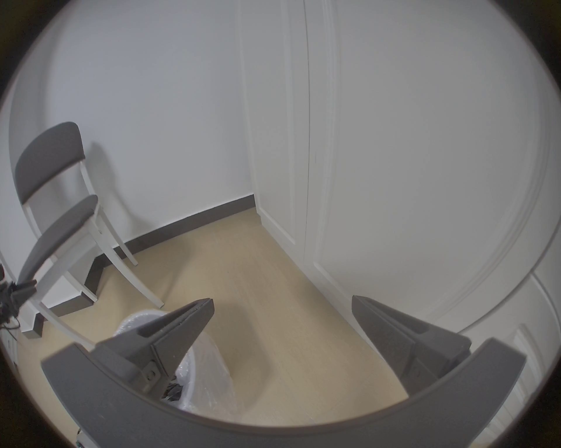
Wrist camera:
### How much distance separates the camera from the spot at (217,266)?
0.623 metres

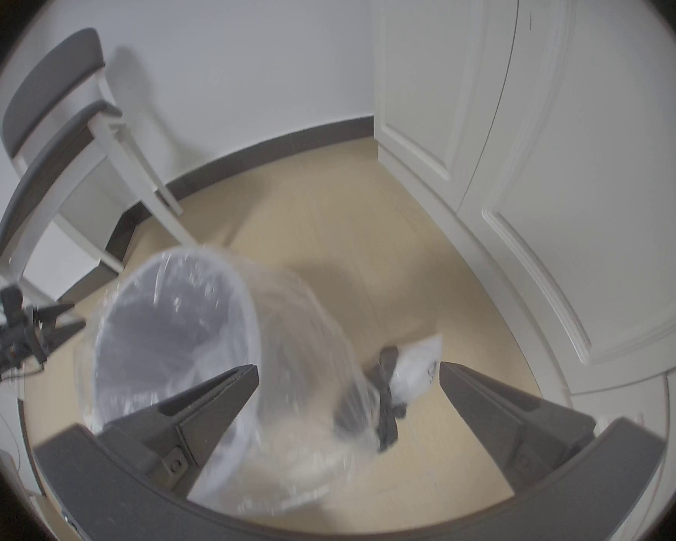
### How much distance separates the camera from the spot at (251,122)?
0.561 metres

